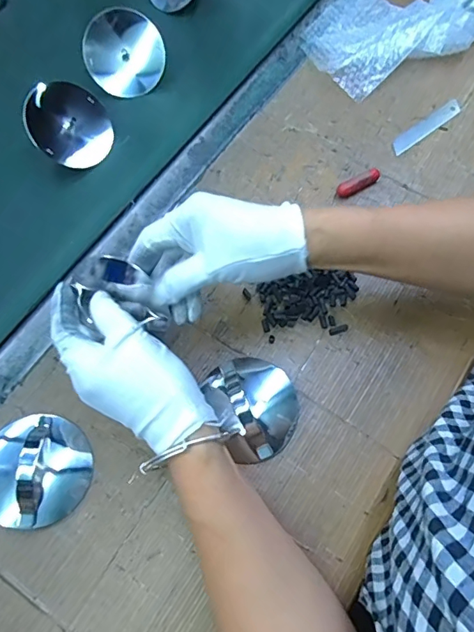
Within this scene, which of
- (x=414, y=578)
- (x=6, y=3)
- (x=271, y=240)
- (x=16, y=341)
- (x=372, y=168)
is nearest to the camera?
(x=414, y=578)

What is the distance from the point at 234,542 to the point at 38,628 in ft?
0.539

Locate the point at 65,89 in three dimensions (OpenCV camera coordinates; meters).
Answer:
(-0.173, -0.229, 0.469)

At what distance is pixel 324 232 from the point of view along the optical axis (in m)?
0.328

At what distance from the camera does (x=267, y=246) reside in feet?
1.071

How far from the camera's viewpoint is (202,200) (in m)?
0.335

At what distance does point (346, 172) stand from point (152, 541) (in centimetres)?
39.1

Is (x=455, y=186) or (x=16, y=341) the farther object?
(x=455, y=186)

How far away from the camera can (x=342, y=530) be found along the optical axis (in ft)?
1.182

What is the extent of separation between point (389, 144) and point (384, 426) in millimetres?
300

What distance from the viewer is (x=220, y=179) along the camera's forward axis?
0.483m

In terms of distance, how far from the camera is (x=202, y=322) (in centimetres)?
42.2

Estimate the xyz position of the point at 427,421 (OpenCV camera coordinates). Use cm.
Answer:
(15.8, 8.8, 38.7)

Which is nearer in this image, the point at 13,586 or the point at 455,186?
the point at 13,586

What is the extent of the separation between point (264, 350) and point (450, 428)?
165 millimetres

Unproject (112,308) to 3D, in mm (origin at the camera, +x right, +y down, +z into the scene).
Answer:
(-91, -6, 339)

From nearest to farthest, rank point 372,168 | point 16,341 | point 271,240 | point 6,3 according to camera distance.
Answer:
point 271,240 → point 16,341 → point 372,168 → point 6,3

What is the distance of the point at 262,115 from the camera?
514mm

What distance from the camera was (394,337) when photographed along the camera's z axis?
1.372ft

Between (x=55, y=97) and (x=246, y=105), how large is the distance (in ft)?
0.658

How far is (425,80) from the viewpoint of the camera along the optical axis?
0.537 m

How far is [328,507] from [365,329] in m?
0.155

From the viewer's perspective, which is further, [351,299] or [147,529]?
[351,299]
